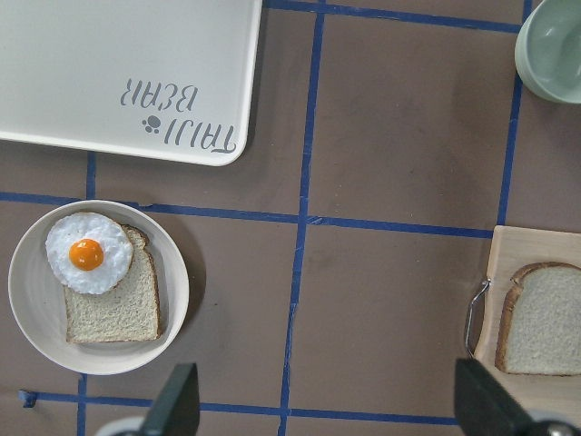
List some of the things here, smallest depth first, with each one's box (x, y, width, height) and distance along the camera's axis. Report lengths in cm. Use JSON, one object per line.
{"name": "fried egg", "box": [45, 213, 88, 81], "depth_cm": 45.4}
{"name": "white tray", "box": [0, 0, 261, 165], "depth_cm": 47.0}
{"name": "light green bowl", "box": [515, 0, 66, 104], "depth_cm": 47.1}
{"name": "bread slice", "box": [64, 225, 97, 118], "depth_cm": 47.8}
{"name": "white plate", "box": [8, 201, 181, 174], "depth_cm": 48.0}
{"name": "bread slice", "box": [495, 263, 86, 112], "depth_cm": 49.0}
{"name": "wooden cutting board", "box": [475, 226, 106, 201], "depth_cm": 51.3}

